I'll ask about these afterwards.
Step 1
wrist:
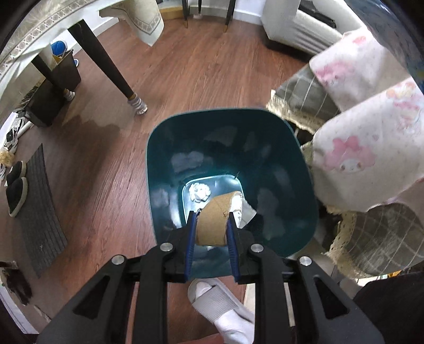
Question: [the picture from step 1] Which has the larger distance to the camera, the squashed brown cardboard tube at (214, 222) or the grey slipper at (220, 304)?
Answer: grey slipper

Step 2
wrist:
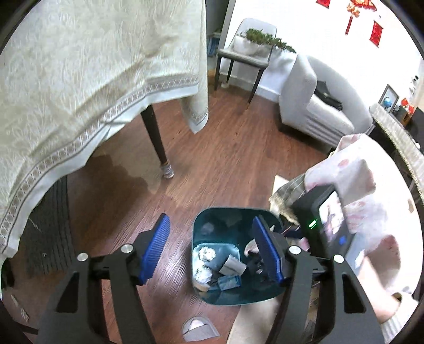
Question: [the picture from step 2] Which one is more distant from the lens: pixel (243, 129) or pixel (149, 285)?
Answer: pixel (243, 129)

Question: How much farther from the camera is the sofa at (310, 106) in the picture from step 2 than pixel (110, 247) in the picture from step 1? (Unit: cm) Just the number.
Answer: 46.6

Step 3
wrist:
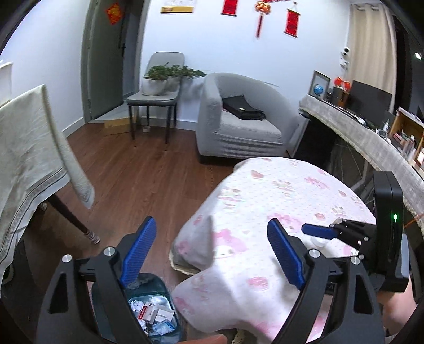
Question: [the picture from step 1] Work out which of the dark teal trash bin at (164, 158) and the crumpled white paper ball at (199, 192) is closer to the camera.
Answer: dark teal trash bin

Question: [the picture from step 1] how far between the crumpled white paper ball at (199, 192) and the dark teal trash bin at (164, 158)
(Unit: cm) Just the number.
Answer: 18.4

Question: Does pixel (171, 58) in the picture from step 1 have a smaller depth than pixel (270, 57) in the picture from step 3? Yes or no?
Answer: Yes

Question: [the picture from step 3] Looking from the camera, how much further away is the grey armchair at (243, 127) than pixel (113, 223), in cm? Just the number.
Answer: 31.4

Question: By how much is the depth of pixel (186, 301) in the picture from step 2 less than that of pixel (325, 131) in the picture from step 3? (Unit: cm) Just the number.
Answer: 87.5

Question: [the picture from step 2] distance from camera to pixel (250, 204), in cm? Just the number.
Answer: 72.1

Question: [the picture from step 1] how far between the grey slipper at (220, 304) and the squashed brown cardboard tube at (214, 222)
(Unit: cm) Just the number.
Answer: 36.3

